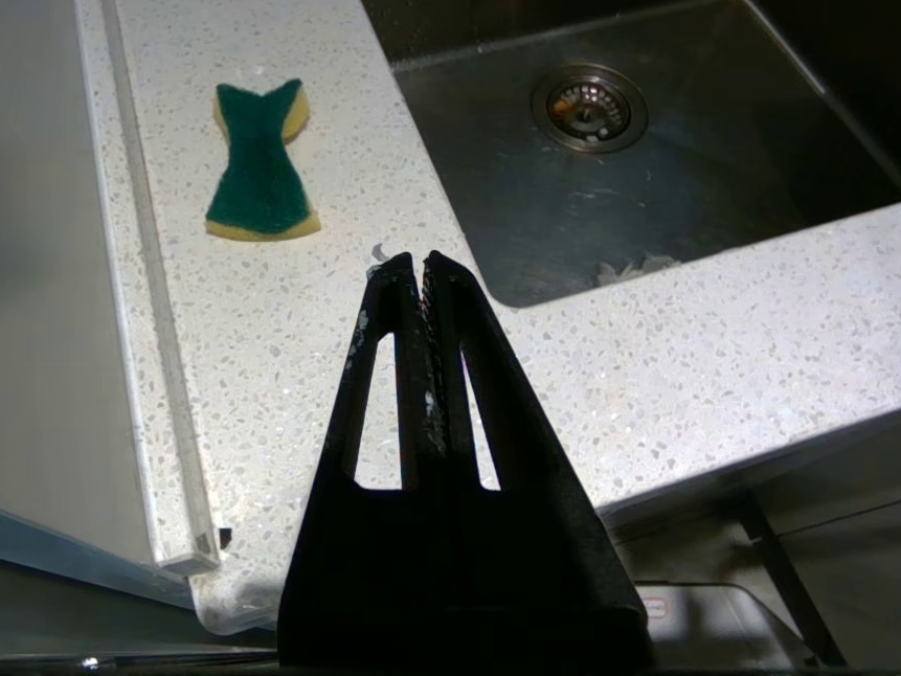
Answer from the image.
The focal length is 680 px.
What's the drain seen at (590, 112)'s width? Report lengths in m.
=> 0.113 m
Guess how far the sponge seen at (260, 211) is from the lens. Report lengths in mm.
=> 349 mm
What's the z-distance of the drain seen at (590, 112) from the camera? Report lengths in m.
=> 0.672 m
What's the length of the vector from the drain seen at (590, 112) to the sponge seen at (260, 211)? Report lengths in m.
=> 0.451 m
